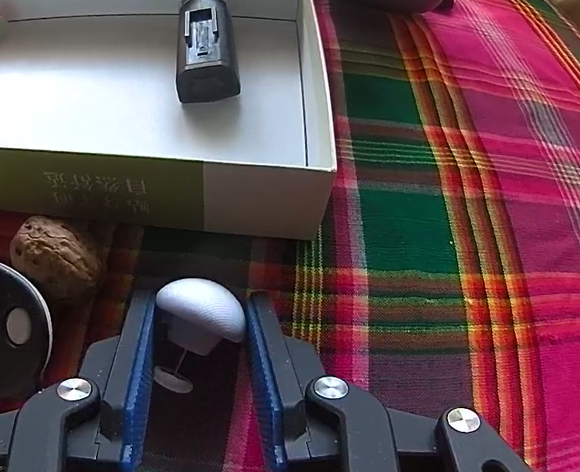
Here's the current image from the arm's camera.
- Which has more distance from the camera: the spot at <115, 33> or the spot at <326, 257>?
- The spot at <115, 33>
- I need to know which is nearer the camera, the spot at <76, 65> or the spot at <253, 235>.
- The spot at <253, 235>
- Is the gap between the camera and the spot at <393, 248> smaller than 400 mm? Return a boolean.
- True
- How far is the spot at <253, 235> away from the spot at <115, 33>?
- 147 mm
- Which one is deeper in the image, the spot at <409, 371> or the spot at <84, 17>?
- The spot at <84, 17>
